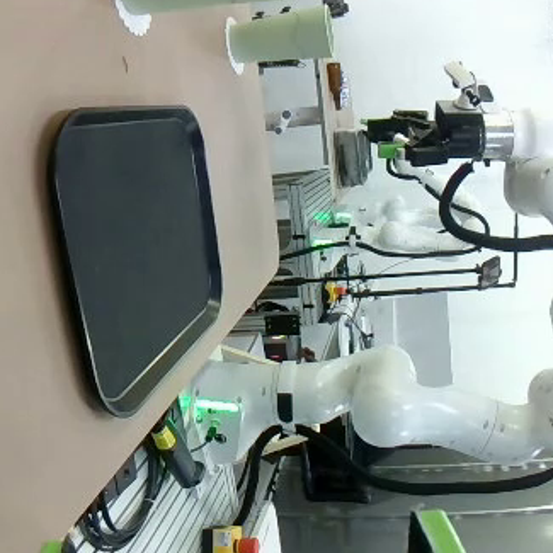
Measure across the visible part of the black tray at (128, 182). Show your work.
Actual span ~ 26.3 cm
Edges: (117, 107), (157, 382)
Span in pixels = sqrt((157 - 117)**2 + (382 - 107)**2) = 278 px
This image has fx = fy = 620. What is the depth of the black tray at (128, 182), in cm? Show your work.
Distance from the camera = focal length * actual span / span in pixels = 620 * 26.3 / 278 = 58.7 cm
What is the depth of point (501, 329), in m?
3.466
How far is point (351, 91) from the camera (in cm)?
330.0
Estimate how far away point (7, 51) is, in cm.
38.1
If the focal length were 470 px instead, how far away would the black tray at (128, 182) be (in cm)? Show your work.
Distance from the camera = focal length * actual span / span in pixels = 470 * 26.3 / 278 = 44.5 cm
